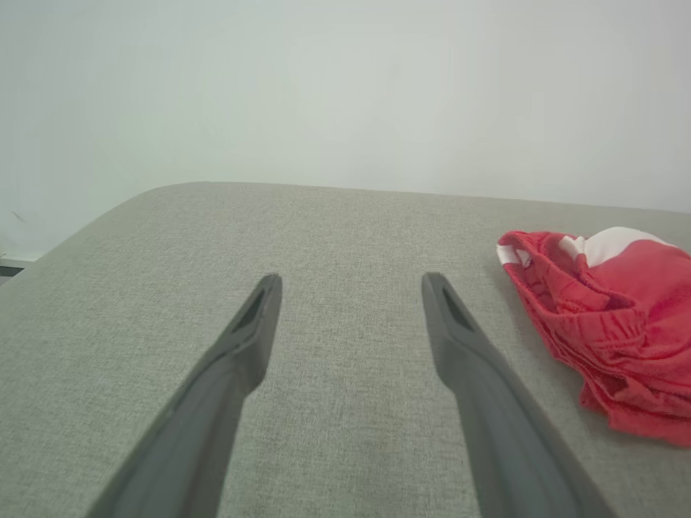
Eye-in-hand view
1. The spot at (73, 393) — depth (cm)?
Roughly 20.0 centimeters.
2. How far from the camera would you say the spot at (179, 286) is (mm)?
About 280 millimeters.
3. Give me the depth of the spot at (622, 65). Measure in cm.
Somewhere near 51.4 centimeters.
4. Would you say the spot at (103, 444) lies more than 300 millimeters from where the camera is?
No.
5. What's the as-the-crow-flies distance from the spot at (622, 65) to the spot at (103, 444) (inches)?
The distance is about 29.7 inches.
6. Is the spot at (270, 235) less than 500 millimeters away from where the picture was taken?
Yes.
